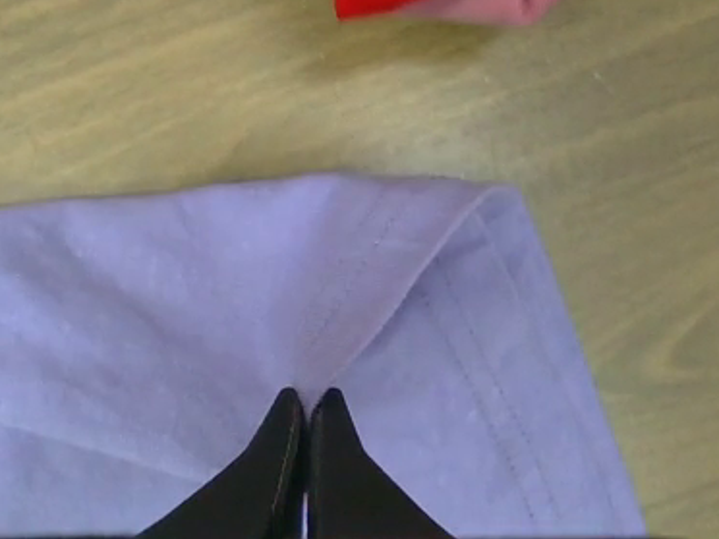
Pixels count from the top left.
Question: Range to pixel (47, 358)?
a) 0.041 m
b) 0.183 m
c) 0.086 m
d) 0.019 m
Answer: b)

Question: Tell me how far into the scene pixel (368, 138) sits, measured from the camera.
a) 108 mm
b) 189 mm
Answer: b)

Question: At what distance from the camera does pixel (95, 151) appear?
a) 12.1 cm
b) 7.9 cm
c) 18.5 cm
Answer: c)

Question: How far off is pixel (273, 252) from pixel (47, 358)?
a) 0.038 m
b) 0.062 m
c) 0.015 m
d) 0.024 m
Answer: b)

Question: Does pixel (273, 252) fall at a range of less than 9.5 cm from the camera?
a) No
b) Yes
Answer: a)

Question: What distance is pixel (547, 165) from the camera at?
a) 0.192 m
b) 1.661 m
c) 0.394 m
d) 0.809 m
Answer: a)

